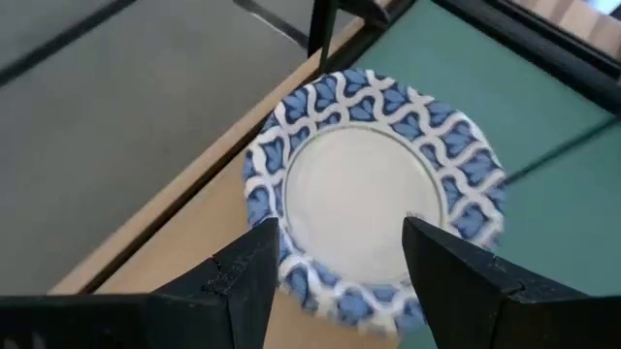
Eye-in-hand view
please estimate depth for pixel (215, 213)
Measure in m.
0.267 m
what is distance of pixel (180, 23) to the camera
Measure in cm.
149.5 cm
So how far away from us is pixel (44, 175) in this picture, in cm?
111.2 cm
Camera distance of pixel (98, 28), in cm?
142.6 cm
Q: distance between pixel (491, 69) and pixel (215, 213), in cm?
39.7 cm
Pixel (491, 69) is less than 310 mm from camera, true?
Nope
